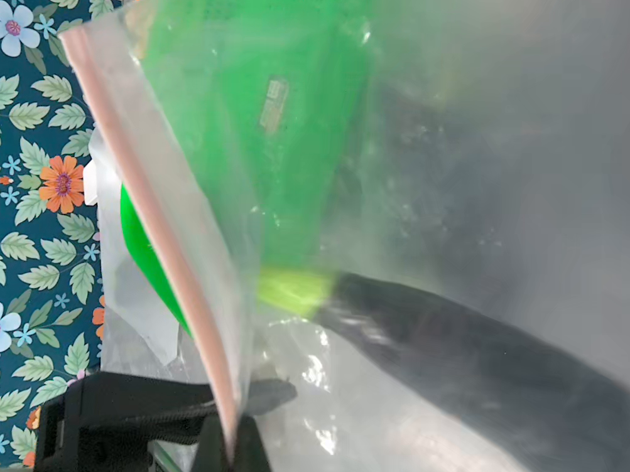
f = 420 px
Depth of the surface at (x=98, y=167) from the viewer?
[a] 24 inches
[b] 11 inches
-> a
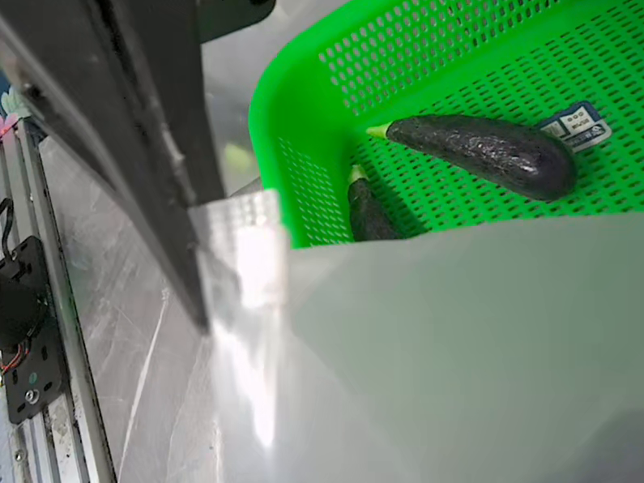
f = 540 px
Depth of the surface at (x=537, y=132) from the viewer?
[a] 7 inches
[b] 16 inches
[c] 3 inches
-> b
